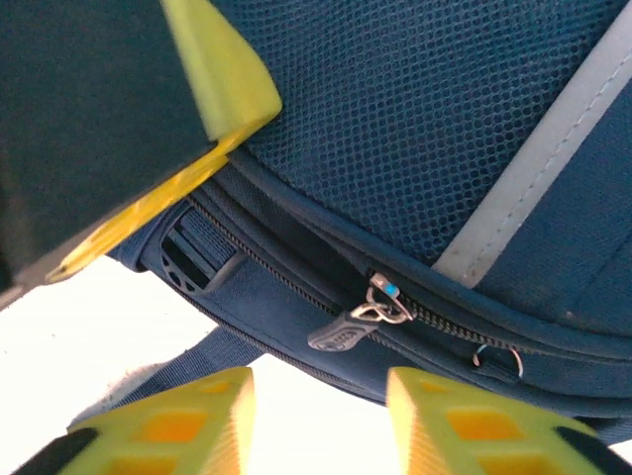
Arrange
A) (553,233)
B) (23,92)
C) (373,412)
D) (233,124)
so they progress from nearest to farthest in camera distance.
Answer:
(23,92) → (233,124) → (553,233) → (373,412)

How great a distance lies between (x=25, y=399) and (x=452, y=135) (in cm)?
24.5

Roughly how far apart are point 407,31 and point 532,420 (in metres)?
0.094

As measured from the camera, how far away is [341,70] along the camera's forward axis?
0.351 ft

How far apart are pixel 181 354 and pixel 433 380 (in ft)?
0.524

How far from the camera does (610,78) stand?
0.307ft

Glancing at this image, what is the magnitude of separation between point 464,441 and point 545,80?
8.6cm

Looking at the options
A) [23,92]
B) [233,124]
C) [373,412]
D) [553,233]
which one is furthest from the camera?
[373,412]

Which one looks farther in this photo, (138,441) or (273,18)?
(273,18)

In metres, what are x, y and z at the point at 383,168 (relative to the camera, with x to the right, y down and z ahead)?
(0.017, -0.018, 0.102)

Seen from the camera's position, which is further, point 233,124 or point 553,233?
point 553,233

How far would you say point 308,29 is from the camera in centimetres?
11.0

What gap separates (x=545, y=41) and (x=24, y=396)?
274 millimetres

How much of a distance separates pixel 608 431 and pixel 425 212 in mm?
98

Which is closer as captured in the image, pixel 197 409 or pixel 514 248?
pixel 197 409

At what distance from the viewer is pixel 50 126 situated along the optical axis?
5.8 cm

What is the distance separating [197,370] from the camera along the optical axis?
0.205m

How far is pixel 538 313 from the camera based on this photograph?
101 millimetres

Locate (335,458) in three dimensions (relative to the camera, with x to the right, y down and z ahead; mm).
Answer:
(10, 111, 197)

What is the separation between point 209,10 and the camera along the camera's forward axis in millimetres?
78

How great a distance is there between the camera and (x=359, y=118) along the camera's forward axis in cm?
10.3

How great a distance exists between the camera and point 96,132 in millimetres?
61

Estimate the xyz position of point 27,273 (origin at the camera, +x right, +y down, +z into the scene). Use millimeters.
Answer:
(-42, 5, 56)
